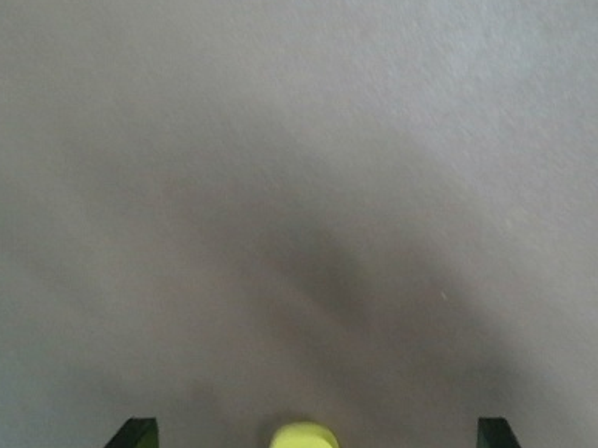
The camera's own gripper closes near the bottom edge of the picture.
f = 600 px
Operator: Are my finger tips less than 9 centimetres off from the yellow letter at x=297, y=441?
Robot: yep
